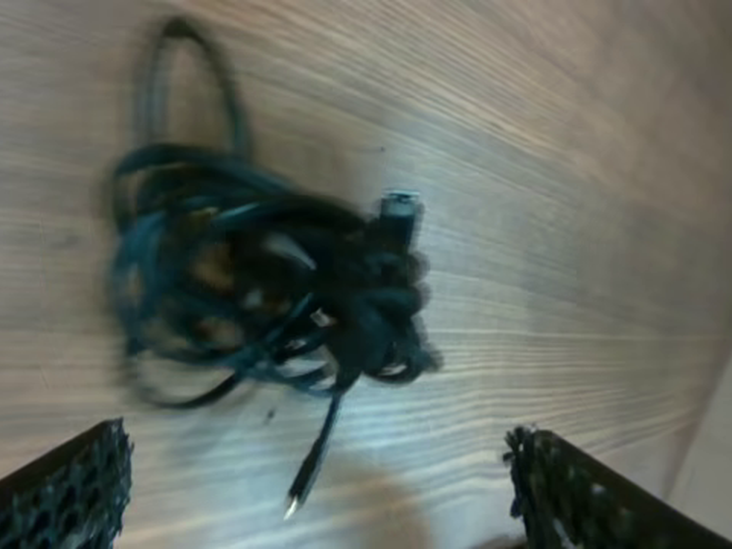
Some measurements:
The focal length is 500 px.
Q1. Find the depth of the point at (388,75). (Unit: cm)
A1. around 22.9 cm

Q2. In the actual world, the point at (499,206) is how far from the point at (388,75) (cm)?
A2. around 11.8 cm

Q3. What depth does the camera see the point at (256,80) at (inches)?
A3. around 7.5 in

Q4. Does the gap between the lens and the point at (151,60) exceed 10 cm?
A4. yep

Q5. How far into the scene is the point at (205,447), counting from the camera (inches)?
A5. around 9.0 in

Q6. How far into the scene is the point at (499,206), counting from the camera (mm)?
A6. around 309 mm

